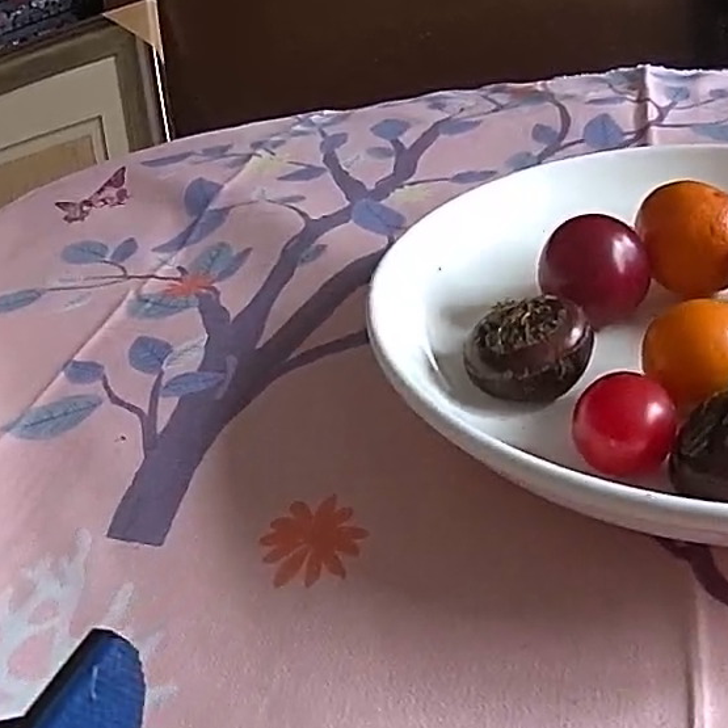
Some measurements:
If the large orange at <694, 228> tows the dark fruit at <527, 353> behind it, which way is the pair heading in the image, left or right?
Right.
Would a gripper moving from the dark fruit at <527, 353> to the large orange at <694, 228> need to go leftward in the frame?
No.
